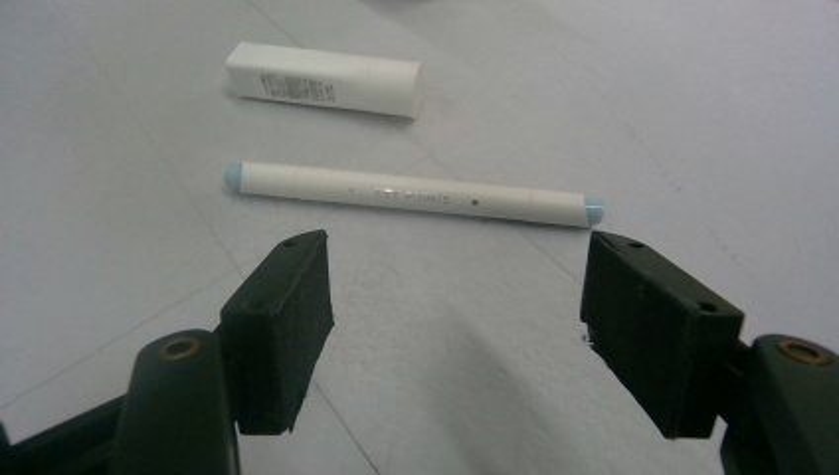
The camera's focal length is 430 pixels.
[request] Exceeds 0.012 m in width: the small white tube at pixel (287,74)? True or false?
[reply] True
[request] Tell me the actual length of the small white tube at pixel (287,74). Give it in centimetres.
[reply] 8.8 cm
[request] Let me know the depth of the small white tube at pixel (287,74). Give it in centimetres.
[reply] 19.1 cm
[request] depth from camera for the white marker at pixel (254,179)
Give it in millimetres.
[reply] 167 mm
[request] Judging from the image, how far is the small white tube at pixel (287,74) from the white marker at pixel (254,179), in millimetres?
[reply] 56 mm
